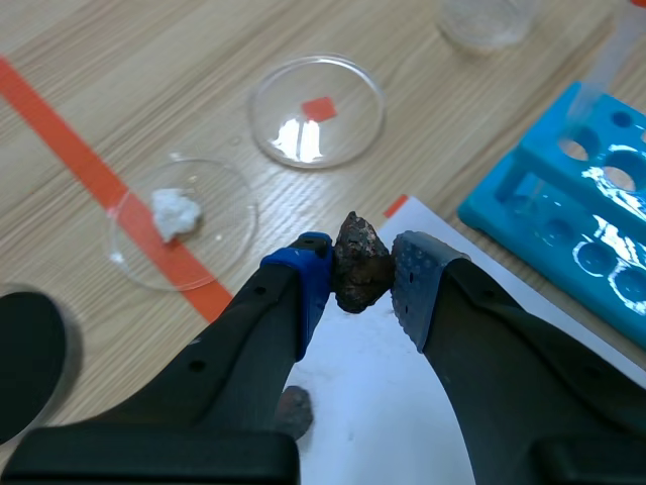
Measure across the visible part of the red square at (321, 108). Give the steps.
Physical size ≈ 2.2 cm
Edge pixels: (304, 115), (333, 105)
Size in the image = √((333 − 304)² + (115 − 105)²) = 31 px
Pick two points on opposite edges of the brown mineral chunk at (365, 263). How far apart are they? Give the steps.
Physical size ≈ 2.1 cm
Edge pixels: (333, 261), (394, 265)
Size in the image = √((394 − 333)² + (265 − 261)²) = 61 px
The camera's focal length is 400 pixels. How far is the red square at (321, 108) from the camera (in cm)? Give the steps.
Depth = focal length × physical size ÷ size in the image = 400 × 2.2 ÷ 31 = 28.4 cm
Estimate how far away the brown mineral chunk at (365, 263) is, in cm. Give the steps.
Depth = focal length × physical size ÷ size in the image = 400 × 2.1 ÷ 61 = 13.8 cm
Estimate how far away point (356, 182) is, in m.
0.25
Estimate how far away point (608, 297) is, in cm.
20.0
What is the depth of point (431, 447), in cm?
19.0
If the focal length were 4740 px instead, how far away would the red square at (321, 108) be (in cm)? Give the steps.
Depth = focal length × physical size ÷ size in the image = 4740 × 2.2 ÷ 31 = 336.4 cm
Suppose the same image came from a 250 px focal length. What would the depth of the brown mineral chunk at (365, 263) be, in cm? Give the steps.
Depth = focal length × physical size ÷ size in the image = 250 × 2.1 ÷ 61 = 8.6 cm
